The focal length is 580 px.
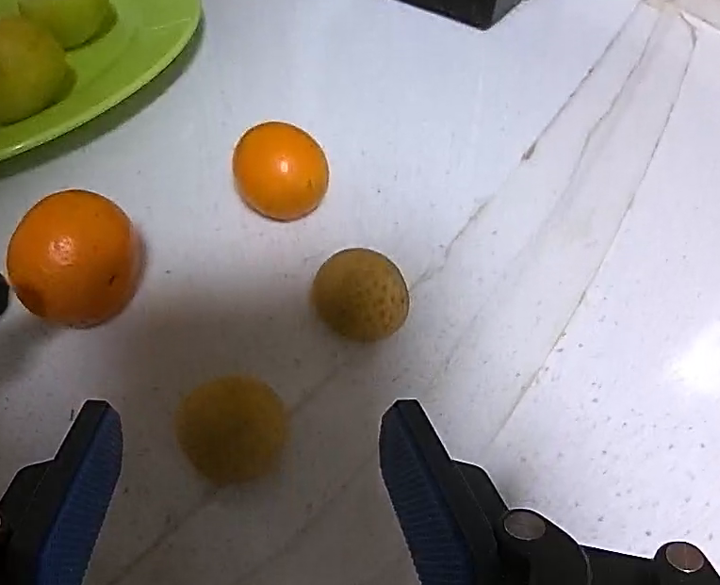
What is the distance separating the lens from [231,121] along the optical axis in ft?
0.768

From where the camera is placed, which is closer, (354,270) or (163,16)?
(354,270)

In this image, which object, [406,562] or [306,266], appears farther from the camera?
[306,266]

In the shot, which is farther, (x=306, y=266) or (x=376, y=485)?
(x=306, y=266)

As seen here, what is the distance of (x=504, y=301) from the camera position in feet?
0.619

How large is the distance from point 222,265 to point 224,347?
0.104 ft

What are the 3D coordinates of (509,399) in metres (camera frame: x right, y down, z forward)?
(0.045, 0.032, 0.168)

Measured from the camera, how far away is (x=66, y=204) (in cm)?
14.9

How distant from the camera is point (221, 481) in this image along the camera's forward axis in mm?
139

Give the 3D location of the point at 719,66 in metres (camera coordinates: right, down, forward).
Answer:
(0.244, -0.138, 0.308)

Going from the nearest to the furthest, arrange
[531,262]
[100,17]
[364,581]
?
[364,581] → [531,262] → [100,17]

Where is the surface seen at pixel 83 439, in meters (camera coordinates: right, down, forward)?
(-0.049, 0.027, 0.094)

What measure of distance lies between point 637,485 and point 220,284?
14.7 centimetres

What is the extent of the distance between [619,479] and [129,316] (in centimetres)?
15.9

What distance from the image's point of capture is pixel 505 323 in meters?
0.183

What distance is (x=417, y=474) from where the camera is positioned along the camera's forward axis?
98 millimetres

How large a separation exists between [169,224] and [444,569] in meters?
0.157

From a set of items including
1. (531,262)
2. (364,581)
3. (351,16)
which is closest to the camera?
(364,581)

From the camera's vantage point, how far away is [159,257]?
0.189 metres

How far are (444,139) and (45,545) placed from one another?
8.27 inches

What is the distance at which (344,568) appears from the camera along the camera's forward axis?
0.136 metres

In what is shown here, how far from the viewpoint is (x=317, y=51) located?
0.272m

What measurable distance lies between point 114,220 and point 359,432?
9.2 centimetres
